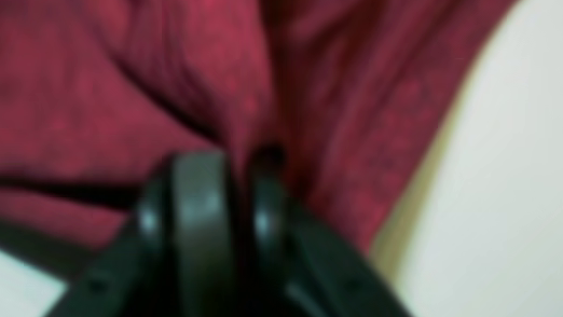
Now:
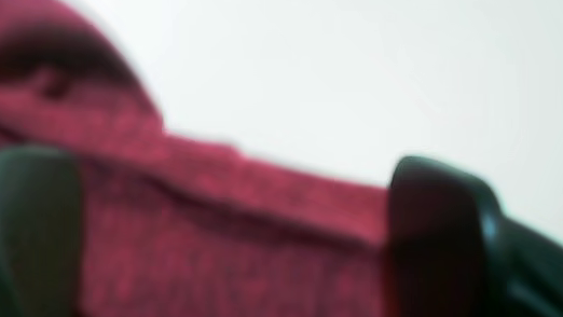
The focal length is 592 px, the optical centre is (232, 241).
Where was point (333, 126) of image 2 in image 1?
out of view
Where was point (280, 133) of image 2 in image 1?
out of view
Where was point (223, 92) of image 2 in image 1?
out of view
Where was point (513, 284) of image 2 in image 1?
on the gripper
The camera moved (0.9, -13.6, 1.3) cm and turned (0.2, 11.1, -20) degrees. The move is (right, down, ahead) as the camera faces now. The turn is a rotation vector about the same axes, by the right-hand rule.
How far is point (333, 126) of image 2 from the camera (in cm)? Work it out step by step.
Match in image 1: out of view, so can't triangulate
Depth ≈ 16.6 cm
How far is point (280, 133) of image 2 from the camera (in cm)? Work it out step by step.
Match in image 1: out of view, so can't triangulate
Depth ≈ 15.9 cm
